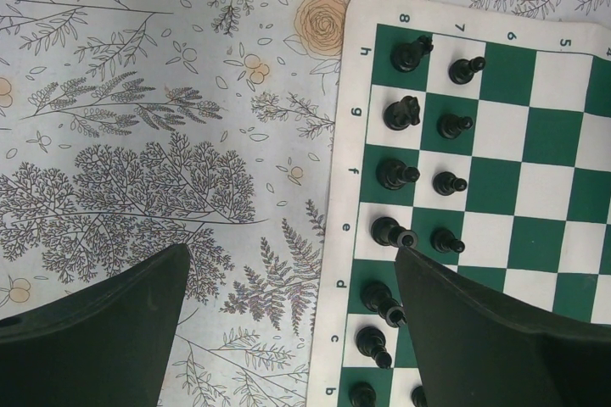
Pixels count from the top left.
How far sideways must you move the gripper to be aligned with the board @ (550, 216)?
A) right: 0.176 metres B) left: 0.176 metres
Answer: A
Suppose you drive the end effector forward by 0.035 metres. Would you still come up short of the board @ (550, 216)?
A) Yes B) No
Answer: A
